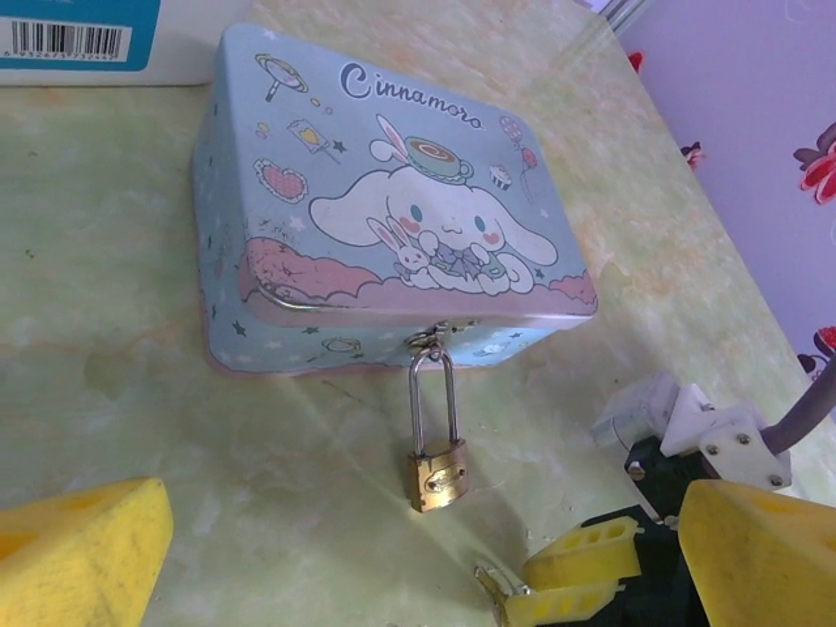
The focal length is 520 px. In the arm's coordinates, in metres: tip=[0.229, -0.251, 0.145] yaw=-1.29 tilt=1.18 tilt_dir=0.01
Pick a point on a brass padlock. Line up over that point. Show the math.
Brass padlock: pixel (436, 464)
Where the gripper would land: (230, 556)
Error right in the picture ≈ 0.077 m
Error up in the picture ≈ 0.043 m
Picture right, in the arm's axes = (cos(yaw), sin(yaw)) = (cos(-1.29), sin(-1.29)) = (0.277, -0.961)
Picture up, in the arm's axes = (-sin(yaw), cos(yaw)) = (0.961, 0.277)
Move = error right × picture right + error up × picture up = 0.077 × (0.277, -0.961) + 0.043 × (0.961, 0.277) = (0.063, -0.062) m
Goal = tip + move = (0.229, -0.251) + (0.063, -0.062) = (0.292, -0.313) m
Length of the move = √(0.063² + (-0.062)²) = 0.088 m
Lined up before the move (within 0.02 m)? 0.088 ≥ 0.02, so no
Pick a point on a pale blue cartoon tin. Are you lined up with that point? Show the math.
Pale blue cartoon tin: pixel (375, 205)
Where the gripper would land: (230, 556)
Error right in the picture ≈ 0.009 m
Error up in the picture ≈ 0.118 m
Picture right, in the arm's axes = (cos(yaw), sin(yaw)) = (cos(-1.29), sin(-1.29)) = (0.277, -0.961)
Picture up, in the arm's axes = (-sin(yaw), cos(yaw)) = (0.961, 0.277)
Move = error right × picture right + error up × picture up = 0.009 × (0.277, -0.961) + 0.118 × (0.961, 0.277) = (0.116, 0.024) m
Goal = tip + move = (0.229, -0.251) + (0.116, 0.024) = (0.345, -0.227) m
Length of the move = √(0.116² + 0.024²) = 0.118 m
Lined up (within 0.02 m)? 0.118 ≥ 0.02, so no
